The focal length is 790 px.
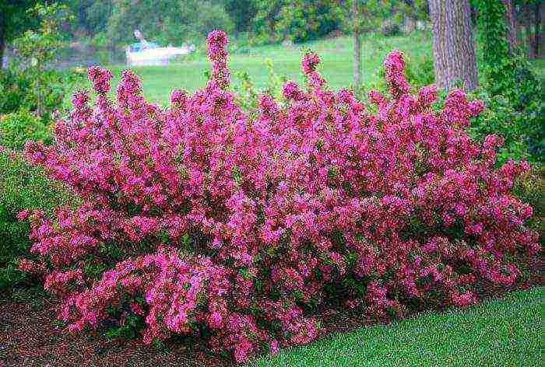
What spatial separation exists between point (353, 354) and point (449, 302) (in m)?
1.44

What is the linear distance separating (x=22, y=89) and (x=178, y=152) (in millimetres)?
14739

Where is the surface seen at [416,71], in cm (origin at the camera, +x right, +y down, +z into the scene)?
(371, -289, 2023)

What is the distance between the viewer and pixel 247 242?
5.44 metres

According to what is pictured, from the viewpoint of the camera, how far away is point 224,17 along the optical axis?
199 ft

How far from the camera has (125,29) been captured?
62.9 metres

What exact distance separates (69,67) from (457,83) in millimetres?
34843

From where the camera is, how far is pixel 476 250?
6.51m

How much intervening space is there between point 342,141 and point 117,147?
1.74m

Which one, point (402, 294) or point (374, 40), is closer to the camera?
point (402, 294)

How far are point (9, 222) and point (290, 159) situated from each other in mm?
2529

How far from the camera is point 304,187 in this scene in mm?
5957

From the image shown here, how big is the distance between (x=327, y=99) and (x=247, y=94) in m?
7.29

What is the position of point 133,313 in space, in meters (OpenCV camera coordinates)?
(-1.03, 0.97, 5.84)

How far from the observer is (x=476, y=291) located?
6930mm

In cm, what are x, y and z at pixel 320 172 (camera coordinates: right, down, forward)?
(37, -9, 612)

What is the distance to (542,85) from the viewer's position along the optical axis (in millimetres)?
14867

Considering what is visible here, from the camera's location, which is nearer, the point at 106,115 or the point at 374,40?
the point at 106,115

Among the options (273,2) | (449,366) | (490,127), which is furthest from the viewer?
(273,2)

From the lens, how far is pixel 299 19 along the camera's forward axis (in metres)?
24.6

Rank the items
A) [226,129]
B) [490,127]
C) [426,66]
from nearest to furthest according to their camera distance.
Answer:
[226,129]
[490,127]
[426,66]

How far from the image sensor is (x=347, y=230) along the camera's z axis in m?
6.02

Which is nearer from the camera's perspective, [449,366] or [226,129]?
[449,366]
